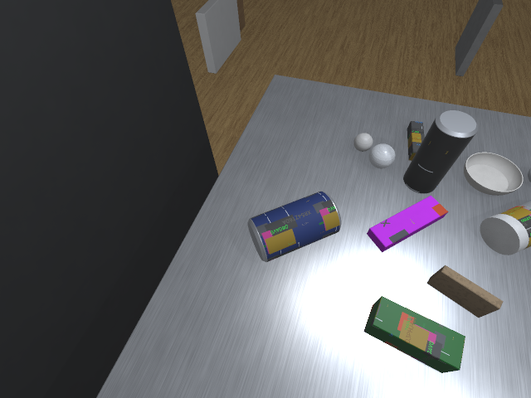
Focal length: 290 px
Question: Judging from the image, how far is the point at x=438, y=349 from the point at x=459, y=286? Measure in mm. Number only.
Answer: 87

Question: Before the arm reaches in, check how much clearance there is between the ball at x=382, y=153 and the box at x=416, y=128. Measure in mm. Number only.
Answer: 35

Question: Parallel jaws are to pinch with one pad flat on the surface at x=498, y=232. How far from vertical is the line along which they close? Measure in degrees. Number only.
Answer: 90

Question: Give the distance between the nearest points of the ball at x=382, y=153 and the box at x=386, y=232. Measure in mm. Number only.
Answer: 79

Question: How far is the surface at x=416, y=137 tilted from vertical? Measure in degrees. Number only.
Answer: 89

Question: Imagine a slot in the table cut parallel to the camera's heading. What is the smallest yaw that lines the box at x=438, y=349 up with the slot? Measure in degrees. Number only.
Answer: 58

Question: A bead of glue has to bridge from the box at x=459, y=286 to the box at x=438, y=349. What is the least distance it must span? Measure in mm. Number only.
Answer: 53

